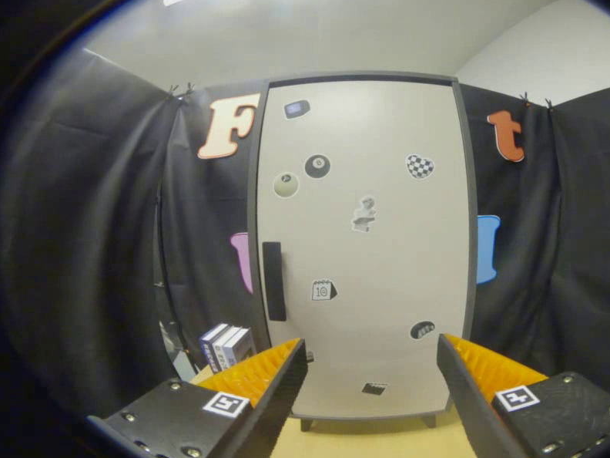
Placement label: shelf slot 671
camera to pixel (573, 311) distance pls
Report lengths in cm. Number only.
54.7
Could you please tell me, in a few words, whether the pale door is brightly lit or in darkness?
Brightly lit
I'd like the distance from the camera to the dark vertical handle at (273, 281). Report lengths in cm. Number only.
39.9
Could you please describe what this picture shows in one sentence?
A gripper with two orange-padded fingers faces a pale cabinet door decorated with stickers, with dark curtains and colourful letters on either side.
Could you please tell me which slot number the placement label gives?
Slot 671
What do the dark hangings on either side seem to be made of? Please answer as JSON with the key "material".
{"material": "fabric"}
